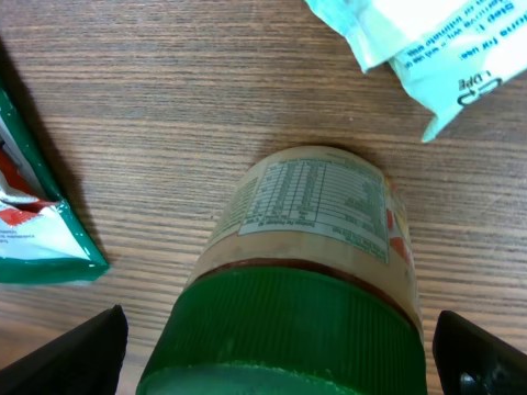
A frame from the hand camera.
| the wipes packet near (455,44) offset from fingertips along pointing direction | 0.6 centimeters |
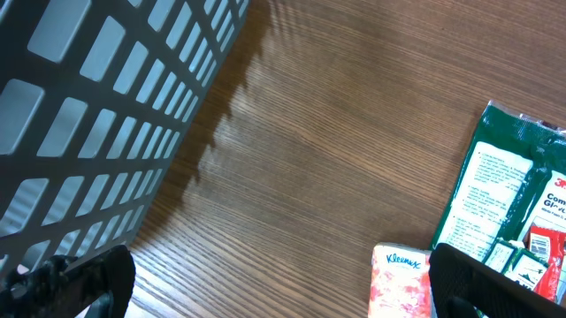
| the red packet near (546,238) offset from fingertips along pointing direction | 13.7 centimeters |
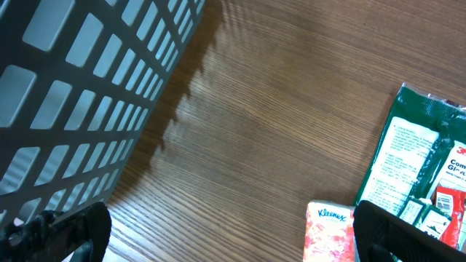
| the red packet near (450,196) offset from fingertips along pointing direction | 13.7 centimeters |
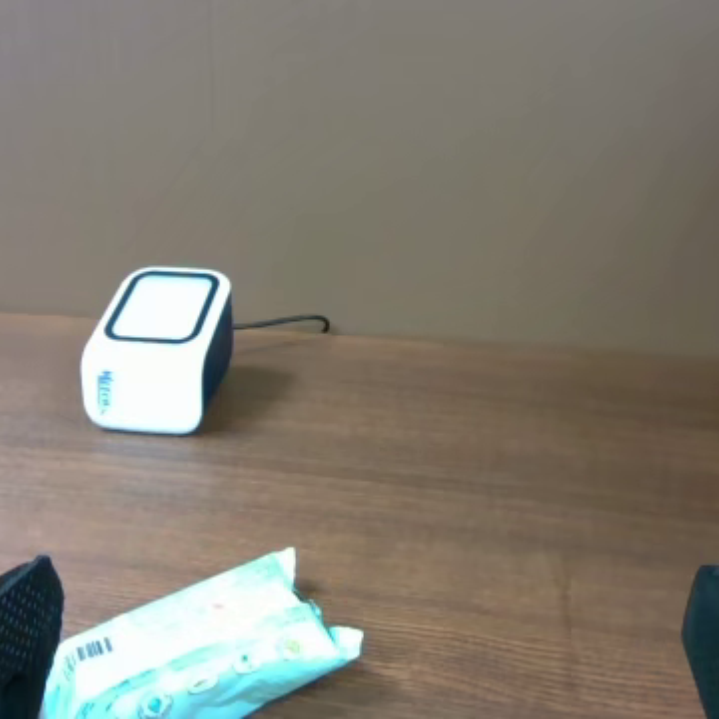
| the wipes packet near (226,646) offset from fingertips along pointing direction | 11.9 centimeters |
